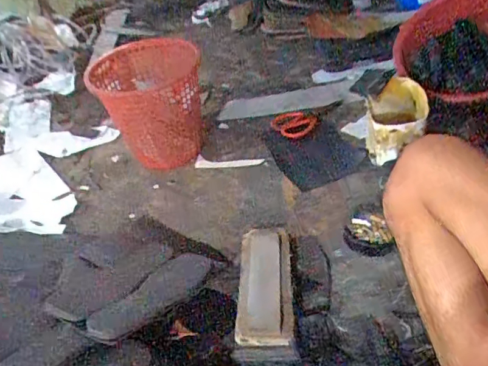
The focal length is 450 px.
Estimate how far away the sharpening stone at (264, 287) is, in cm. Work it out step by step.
Opposite edges: (264, 228), (264, 346)
True span ≈ 19.7 cm
Span in pixels = 346 - 228 = 118 px
Distance from the camera = focal length * true span / span in pixels = 450 * 19.7 / 118 = 75.1 cm
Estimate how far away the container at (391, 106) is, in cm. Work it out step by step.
Opposite edges: (395, 75), (395, 159)
True span ≈ 18.2 cm
Span in pixels = 159 - 75 = 84 px
Distance from the camera = focal length * true span / span in pixels = 450 * 18.2 / 84 = 97.5 cm
